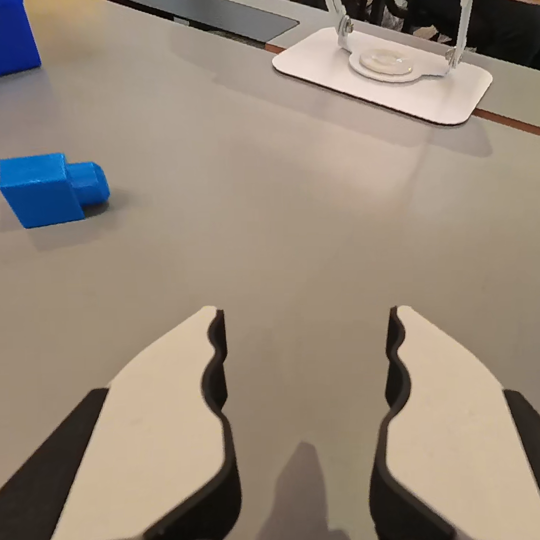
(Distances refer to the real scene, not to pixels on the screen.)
direct distance the spot at (252, 61)–the spot at (274, 376) - 16.1 inches
further back: the spot at (23, 215) or the spot at (274, 376) - the spot at (23, 215)
viewer distance to the spot at (120, 436) - 3.0 inches
the spot at (120, 436) → the spot at (512, 342) length - 9.1 inches
the spot at (279, 36) depth value - 22.1 inches
